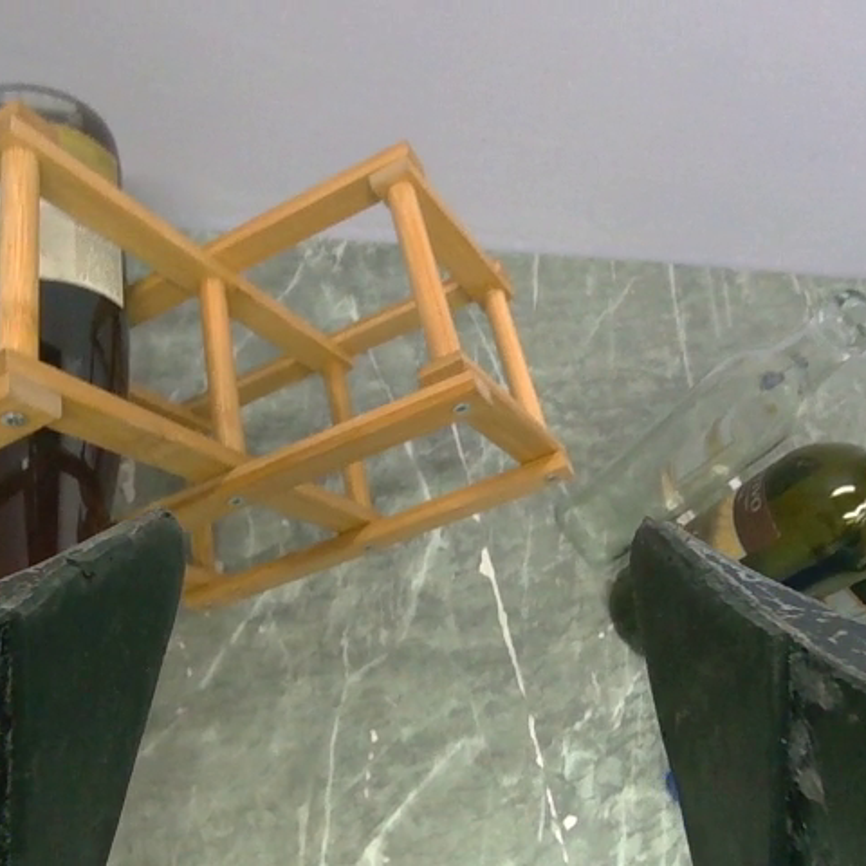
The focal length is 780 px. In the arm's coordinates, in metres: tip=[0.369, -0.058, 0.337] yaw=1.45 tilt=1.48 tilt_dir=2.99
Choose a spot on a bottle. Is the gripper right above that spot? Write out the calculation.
Bottle: at (82, 343)
Spot straight below the gripper: (228, 796)
Offset right in the image ~ -0.098 m
Offset up in the image ~ 0.139 m
Image right, in the arm's axes = (cos(yaw), sin(yaw)) = (cos(1.45), sin(1.45)) = (0.121, 0.993)
Image up, in the arm's axes = (-sin(yaw), cos(yaw)) = (-0.993, 0.121)
Move = offset right * image right + offset up * image up = -0.098 * (0.121, 0.993) + 0.139 * (-0.993, 0.121) = (-0.150, -0.080) m
New position = tip + move = (0.369, -0.058) + (-0.150, -0.080) = (0.219, -0.138) m
Distance to move = sqrt((-0.150)**2 + (-0.080)**2) = 0.170 m
Lined up (within 0.02 m)? 0.170 >= 0.02, so no
